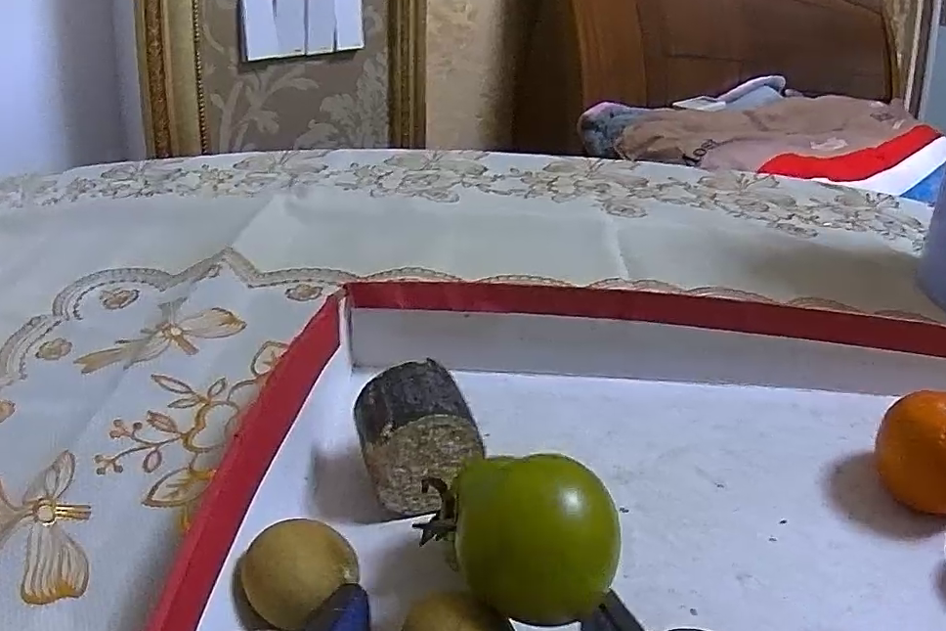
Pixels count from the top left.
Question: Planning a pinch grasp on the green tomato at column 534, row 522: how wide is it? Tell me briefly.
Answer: The green tomato at column 534, row 522: about 3.2cm.

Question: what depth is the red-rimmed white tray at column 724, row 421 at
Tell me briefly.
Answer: Estimated at 25.4cm.

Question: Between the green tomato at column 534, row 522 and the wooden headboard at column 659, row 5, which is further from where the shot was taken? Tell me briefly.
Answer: The wooden headboard is farther.

